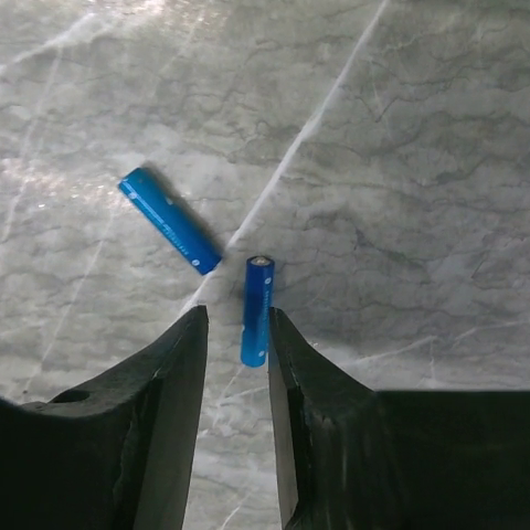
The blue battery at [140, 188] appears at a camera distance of 14.4 centimeters.
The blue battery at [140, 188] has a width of 1.1 centimeters.
